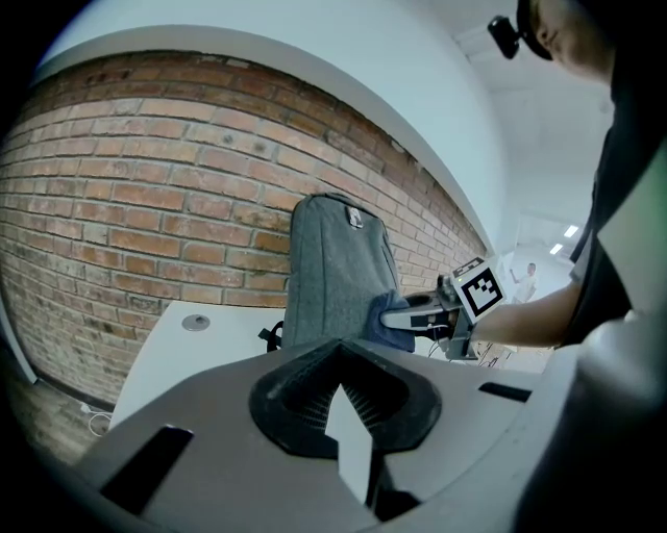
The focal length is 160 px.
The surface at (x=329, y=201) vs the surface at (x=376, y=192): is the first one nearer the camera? Yes.
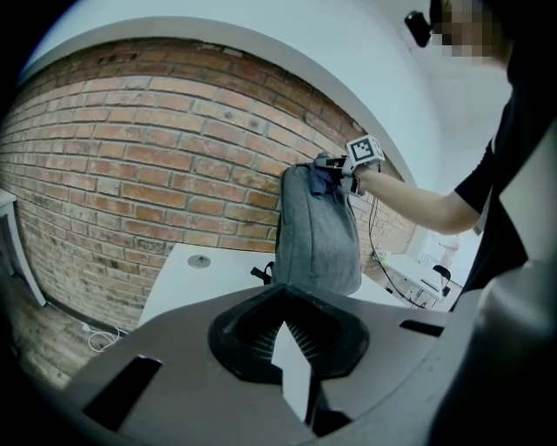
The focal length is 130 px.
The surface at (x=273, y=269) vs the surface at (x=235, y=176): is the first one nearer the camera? Yes.
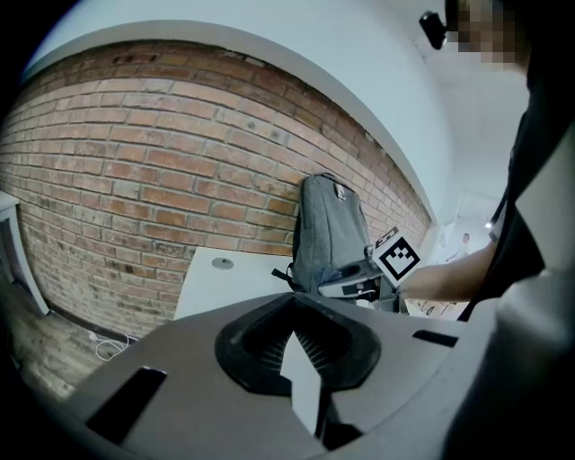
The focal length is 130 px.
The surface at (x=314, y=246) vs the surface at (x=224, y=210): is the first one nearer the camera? Yes.
